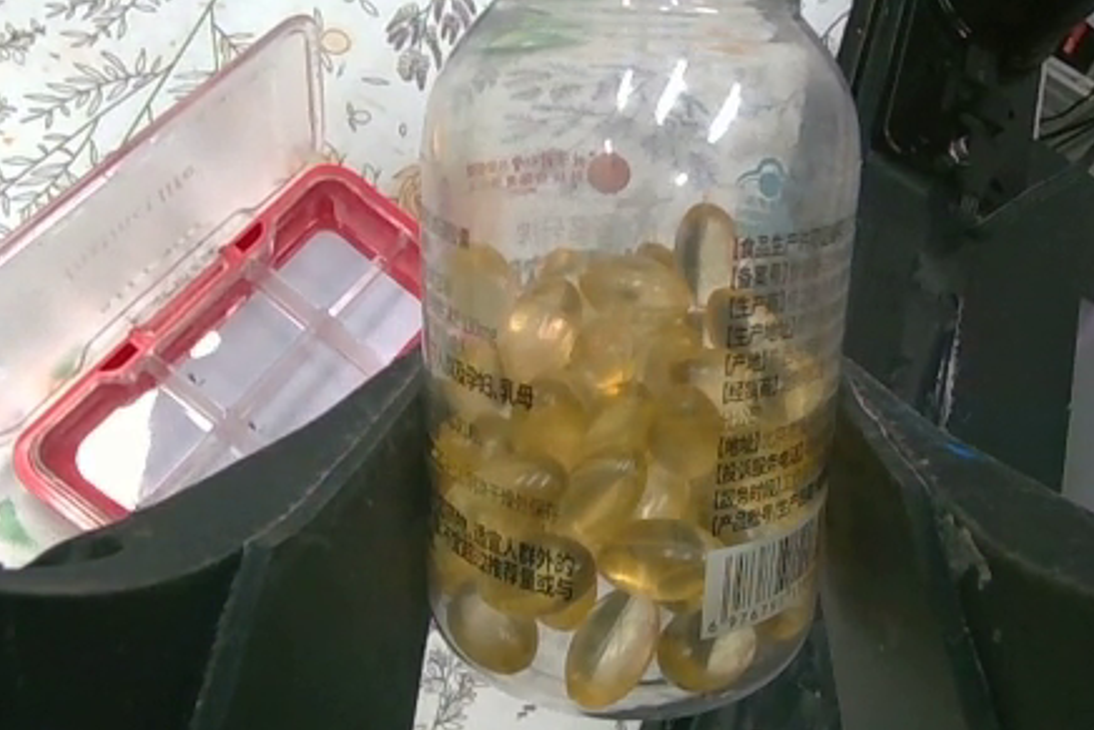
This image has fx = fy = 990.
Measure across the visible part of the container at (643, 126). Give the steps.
Physical size: about 4.6 cm
Opposite edges: (425, 267), (846, 267)
Apparent size = 846 - 425 = 421 px
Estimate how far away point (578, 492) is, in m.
0.101
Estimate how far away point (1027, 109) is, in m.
0.428
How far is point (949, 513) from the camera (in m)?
0.083
